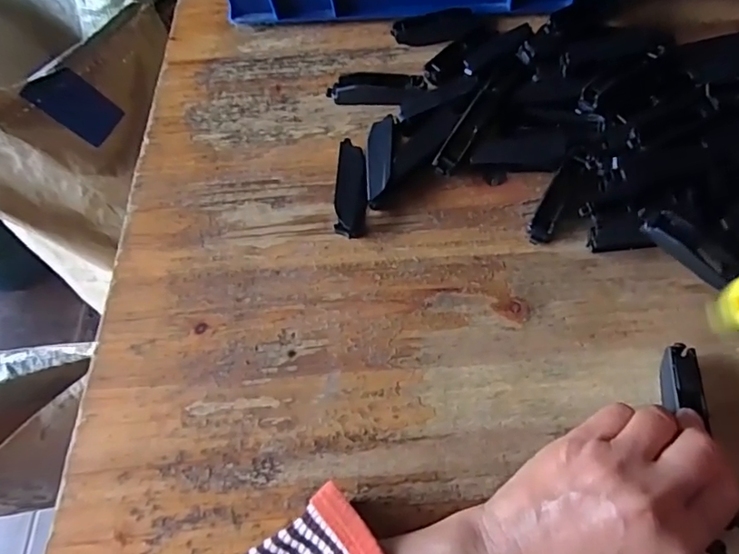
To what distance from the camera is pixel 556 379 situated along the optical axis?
0.30 m

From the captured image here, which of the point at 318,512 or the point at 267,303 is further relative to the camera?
the point at 267,303

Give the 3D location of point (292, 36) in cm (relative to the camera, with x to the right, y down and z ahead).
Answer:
(-6.4, -20.4, 44.3)

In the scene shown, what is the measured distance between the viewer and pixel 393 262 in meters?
0.34

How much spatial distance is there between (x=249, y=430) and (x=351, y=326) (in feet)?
0.27

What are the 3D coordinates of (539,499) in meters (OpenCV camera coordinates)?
(0.074, 0.095, 0.229)

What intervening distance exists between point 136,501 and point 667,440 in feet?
0.90

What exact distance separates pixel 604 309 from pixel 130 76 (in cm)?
57.0

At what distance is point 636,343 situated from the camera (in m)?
0.30

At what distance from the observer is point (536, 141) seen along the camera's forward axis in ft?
1.14

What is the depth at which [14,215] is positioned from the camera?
0.69 meters

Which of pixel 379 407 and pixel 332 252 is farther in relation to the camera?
pixel 332 252

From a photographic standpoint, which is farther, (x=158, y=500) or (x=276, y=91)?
(x=276, y=91)

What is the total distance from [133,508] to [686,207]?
36.7 centimetres

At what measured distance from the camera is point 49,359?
0.53 metres

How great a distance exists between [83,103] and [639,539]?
642mm

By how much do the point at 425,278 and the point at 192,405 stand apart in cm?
15.7

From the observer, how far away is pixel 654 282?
1.040ft

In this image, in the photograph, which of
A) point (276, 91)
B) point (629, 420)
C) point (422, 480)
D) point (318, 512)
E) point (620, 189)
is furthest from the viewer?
point (276, 91)

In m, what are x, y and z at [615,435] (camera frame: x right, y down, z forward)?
(0.111, 0.071, 0.233)

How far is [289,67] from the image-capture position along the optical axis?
42.7 centimetres

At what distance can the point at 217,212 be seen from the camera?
0.38 metres

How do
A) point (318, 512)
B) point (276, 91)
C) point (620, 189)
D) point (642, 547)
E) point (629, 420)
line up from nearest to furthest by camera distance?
point (642, 547), point (629, 420), point (318, 512), point (620, 189), point (276, 91)
